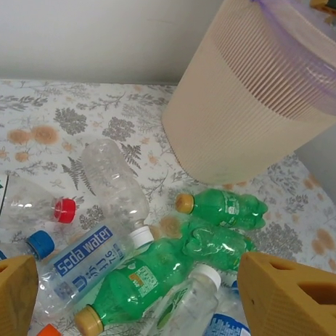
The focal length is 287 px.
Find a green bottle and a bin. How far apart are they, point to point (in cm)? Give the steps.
Green bottle: pixel (142, 281), depth ~ 32.0 cm
Bin: pixel (251, 111), depth ~ 38.6 cm
Offset across the image ~ 25.3 cm
Depth offset = 38.6 - 32.0 = 6.6 cm
Total distance = sqrt(offset across the image**2 + depth offset**2) = sqrt(25.3**2 + 6.6**2) = 26.1 cm
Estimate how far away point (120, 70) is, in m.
0.66
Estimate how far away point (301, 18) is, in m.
0.31
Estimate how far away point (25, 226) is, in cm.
35.0
